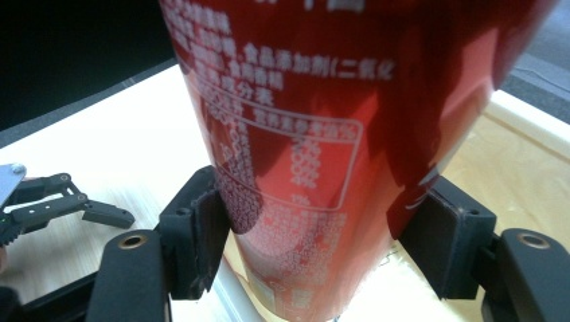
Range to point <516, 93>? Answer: It's 121.8 centimetres away.
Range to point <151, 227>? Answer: It's 27.9 centimetres away.
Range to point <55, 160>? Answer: It's 33.5 centimetres away.
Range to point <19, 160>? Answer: It's 33.8 centimetres away.
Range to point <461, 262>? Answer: It's 7.1 centimetres away.
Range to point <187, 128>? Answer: It's 35.0 centimetres away.
